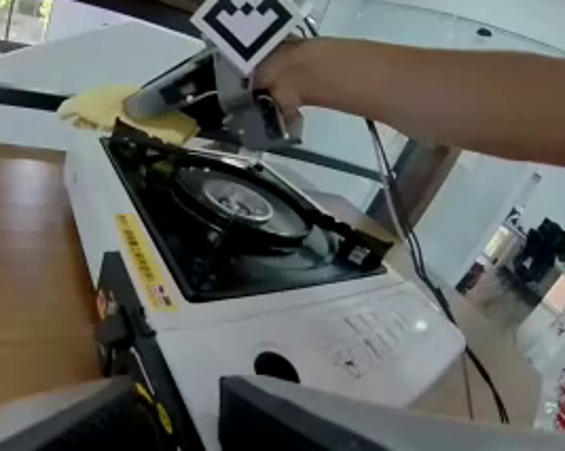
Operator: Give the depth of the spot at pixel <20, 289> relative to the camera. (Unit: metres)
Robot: 0.168
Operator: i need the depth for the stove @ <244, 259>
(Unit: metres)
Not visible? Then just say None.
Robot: 0.204
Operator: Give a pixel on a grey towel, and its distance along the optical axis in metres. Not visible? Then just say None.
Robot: None
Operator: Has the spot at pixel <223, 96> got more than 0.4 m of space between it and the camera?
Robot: No.
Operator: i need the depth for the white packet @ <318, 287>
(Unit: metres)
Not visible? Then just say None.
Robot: None
